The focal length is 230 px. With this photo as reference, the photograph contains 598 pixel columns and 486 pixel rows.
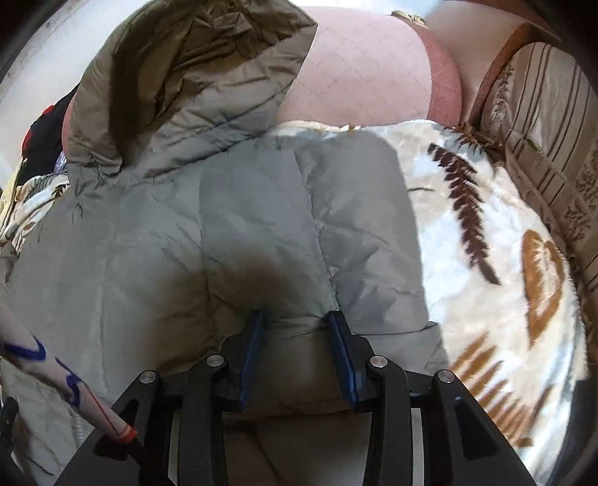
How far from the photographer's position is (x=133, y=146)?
0.694 feet

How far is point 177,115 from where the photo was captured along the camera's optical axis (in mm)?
190

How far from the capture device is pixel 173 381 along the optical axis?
61mm

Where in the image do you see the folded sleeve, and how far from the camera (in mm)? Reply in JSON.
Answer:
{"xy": [299, 224], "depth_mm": 122}

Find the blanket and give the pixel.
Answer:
[504, 261]

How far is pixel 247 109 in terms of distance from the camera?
196 millimetres

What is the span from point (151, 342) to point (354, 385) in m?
0.101

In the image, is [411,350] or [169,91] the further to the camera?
[169,91]

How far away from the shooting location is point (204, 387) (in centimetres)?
5.8

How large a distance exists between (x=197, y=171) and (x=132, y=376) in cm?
16.2

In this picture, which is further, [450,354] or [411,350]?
[450,354]

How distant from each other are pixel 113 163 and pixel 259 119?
191mm

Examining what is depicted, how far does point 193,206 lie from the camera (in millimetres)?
144

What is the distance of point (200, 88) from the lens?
8.07 inches

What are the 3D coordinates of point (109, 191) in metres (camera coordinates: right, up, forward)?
(-0.219, 0.078, 0.196)

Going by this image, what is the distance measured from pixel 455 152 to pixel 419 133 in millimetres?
61

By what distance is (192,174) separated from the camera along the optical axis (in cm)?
17.0

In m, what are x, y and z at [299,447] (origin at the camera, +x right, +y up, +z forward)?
(0.002, -0.093, 0.084)

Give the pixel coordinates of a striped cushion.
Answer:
[541,131]

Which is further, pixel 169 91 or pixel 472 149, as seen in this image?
pixel 472 149

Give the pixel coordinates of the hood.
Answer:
(179, 75)
